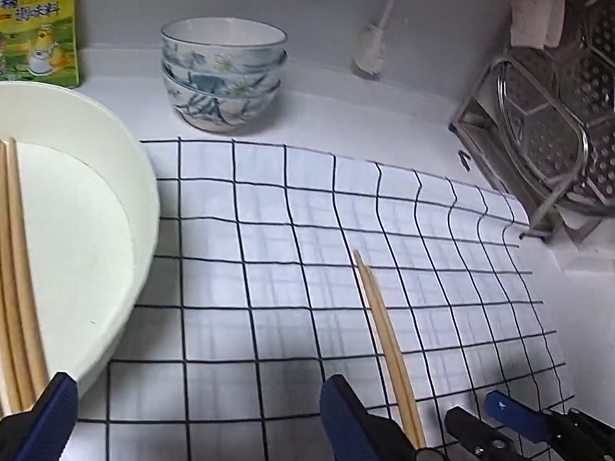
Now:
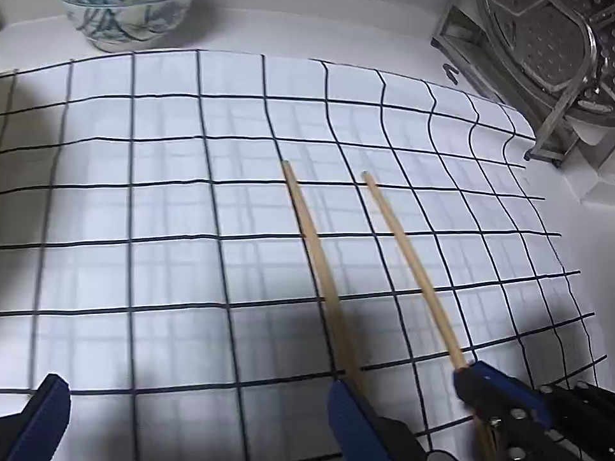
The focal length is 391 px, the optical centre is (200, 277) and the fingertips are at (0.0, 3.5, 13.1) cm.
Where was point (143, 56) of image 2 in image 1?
[241, 146]
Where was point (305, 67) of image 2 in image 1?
[364, 168]
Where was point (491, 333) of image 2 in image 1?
[485, 379]
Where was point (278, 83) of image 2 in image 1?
[344, 180]
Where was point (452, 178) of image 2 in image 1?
[463, 260]
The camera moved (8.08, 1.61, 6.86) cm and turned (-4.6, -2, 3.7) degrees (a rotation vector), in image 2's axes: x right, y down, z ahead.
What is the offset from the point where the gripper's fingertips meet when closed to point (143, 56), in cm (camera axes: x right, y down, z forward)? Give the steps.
Same point in image 1: (241, 146)
Lens distortion: too large to triangulate
Depth by eye ≈ 25.1 cm
Right of the camera ≈ -4.1 cm
Down from the camera ≈ -16.1 cm
From the fingertips = (right, down, depth) - fingertips = (-4.1, -16.1, 25.1) - (0.0, 3.5, 13.1) = (-4.1, -19.6, 12.0) cm
Between the fingers? no
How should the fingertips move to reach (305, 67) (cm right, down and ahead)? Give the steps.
Same point in image 1: (364, 168)
Lens distortion: too large to triangulate
Depth by eye ≈ 25.0 cm
Right of the camera ≈ 7.7 cm
Down from the camera ≈ -15.4 cm
From the fingertips = (right, down, depth) - fingertips = (7.7, -15.4, 25.0) - (0.0, 3.5, 13.1) = (7.7, -18.9, 11.9) cm
Between the fingers? no
